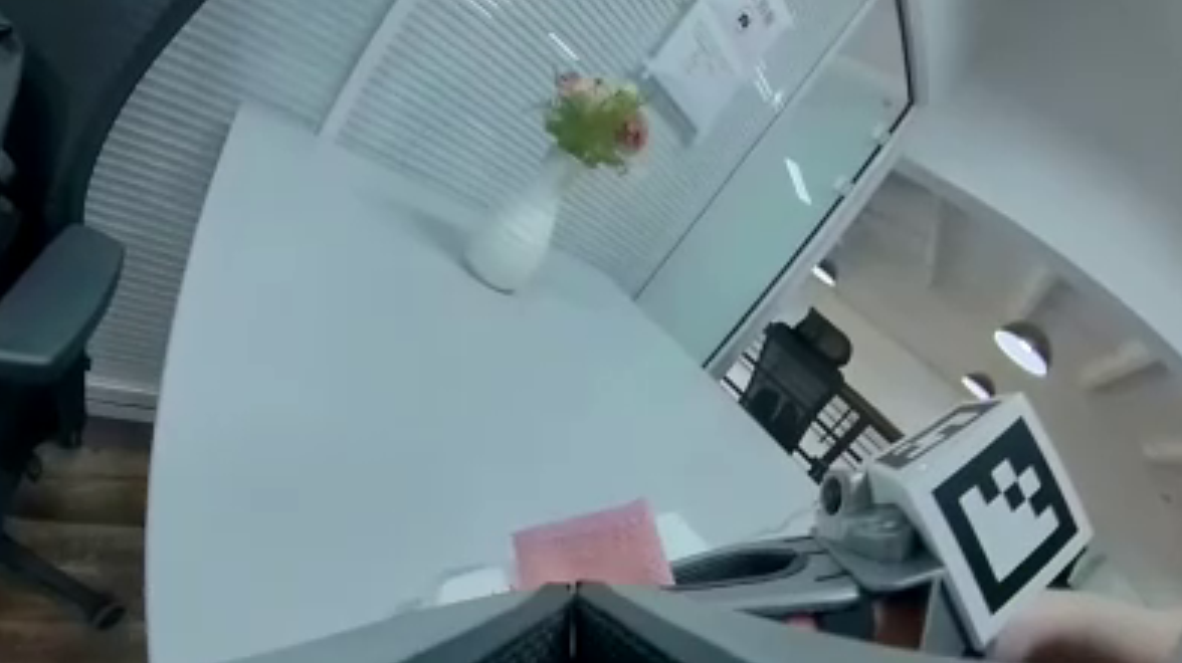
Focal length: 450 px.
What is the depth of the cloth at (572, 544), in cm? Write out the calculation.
Real size ≈ 6.4 cm
Endpoints: (513, 546), (660, 543)
Size in the image = √((660 - 513)² + (546 - 543)²) = 147 px
Distance from the camera = focal length · real size / size in the image = 450 · 6.4 / 147 = 19.6 cm
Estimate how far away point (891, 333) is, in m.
4.277
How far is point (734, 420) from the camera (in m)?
0.863
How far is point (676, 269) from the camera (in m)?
1.707
